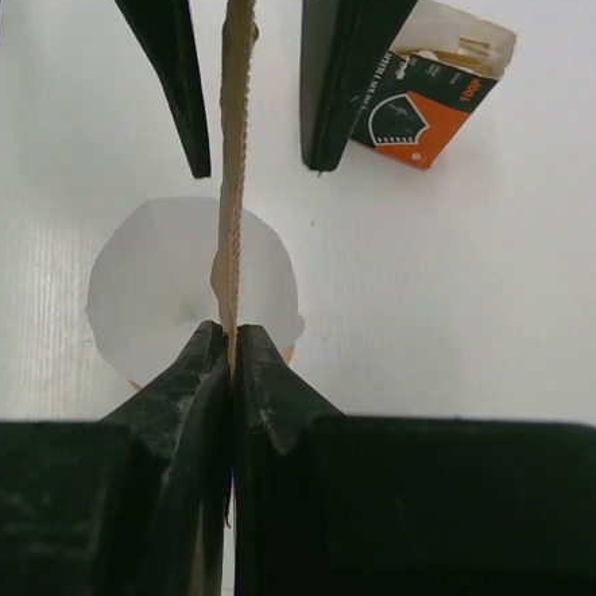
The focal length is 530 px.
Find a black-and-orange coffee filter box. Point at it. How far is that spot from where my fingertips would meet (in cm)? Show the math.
Where the fingertips would meet: pixel (231, 334), depth ≈ 14.9 cm
Black-and-orange coffee filter box: pixel (447, 60), depth ≈ 39.8 cm
Forward = object depth − fingertip depth = 39.8 − 14.9 = 24.9 cm
Right of the fingertips ≈ 15.8 cm
Down from the fingertips ≈ -17.6 cm
Straight-line distance = √(forward² + right² + down²) = √(24.9² + 15.8² + (-17.6)²) = 34.3 cm
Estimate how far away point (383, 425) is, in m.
0.033
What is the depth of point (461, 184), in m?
0.512
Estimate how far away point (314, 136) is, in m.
0.138
